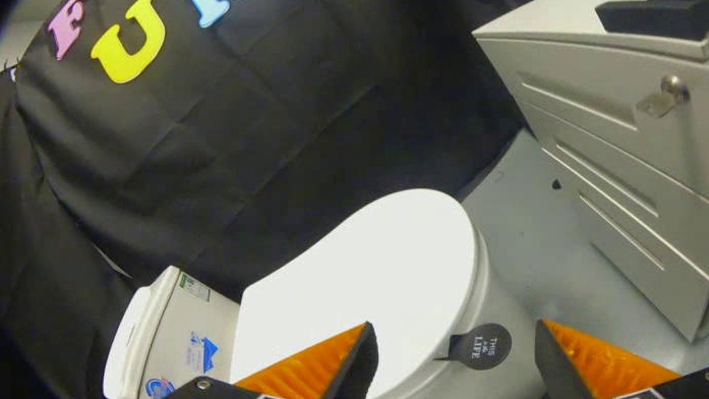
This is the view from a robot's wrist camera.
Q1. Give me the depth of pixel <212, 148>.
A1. 104.8 cm

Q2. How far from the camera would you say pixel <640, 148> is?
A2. 17.7 cm

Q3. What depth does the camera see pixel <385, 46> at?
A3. 98.6 cm

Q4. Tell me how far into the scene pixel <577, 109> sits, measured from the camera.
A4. 24.7 cm

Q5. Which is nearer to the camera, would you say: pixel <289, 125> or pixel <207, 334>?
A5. pixel <207, 334>

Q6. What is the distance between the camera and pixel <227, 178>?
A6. 108.7 cm

